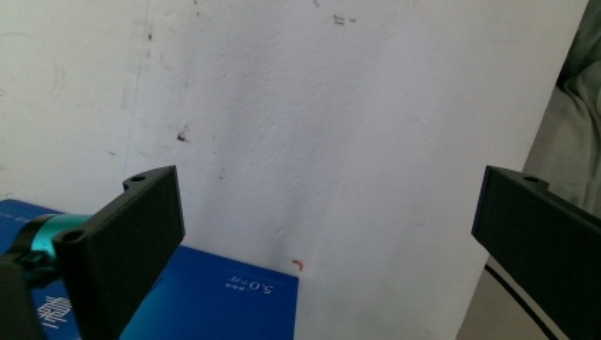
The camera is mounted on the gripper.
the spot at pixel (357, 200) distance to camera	23.9 cm
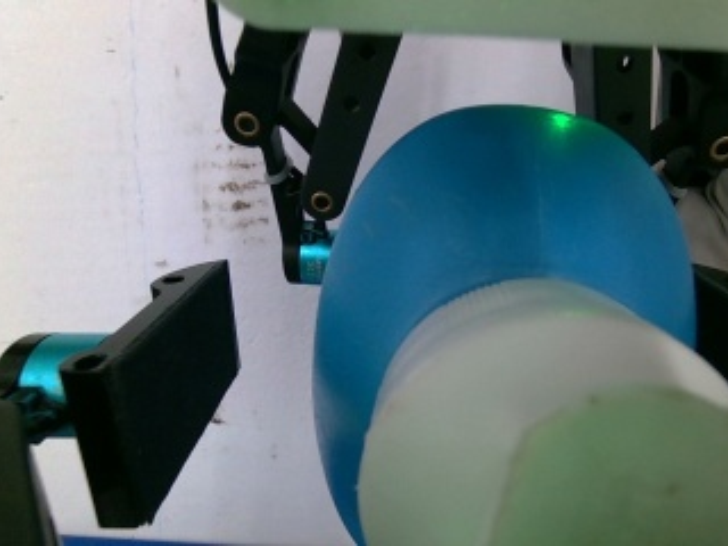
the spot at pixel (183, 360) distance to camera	8.7 cm
